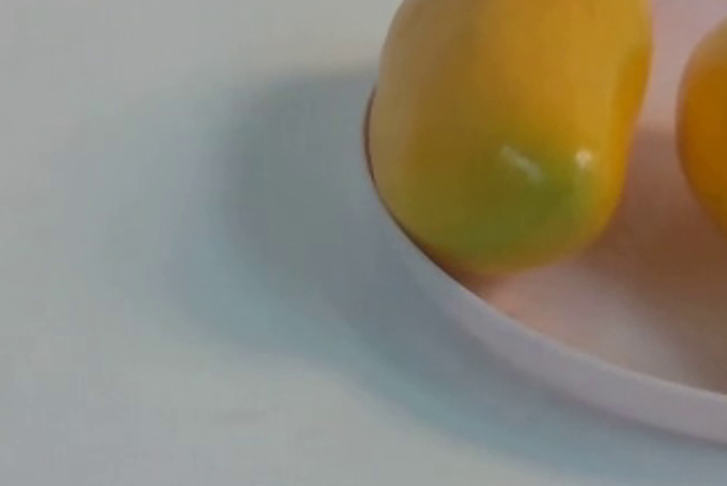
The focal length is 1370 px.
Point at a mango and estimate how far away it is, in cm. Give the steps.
Position in the image: (518, 49)
Edge pixels: (379, 64), (634, 124)
Size in the image = √((634 - 379)² + (124 - 64)²) = 262 px
Actual size ≈ 5.9 cm
Depth = focal length · actual size / size in the image = 1370 · 5.9 / 262 = 30.9 cm
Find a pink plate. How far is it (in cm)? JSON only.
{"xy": [659, 325], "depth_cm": 31.9}
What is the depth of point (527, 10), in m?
0.299
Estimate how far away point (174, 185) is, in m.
0.370
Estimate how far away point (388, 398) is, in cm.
30.6
